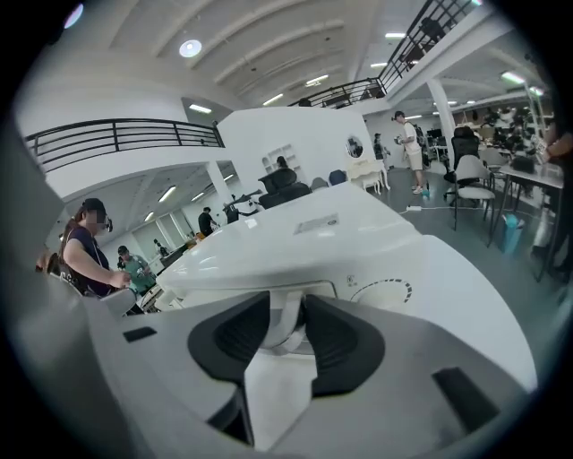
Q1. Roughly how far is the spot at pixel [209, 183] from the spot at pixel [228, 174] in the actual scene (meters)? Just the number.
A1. 1.18

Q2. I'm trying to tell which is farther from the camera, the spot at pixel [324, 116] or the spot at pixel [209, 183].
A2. spot at pixel [209, 183]

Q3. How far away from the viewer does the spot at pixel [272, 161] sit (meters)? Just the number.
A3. 3.58

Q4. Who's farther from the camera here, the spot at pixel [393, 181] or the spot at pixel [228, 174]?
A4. spot at pixel [228, 174]

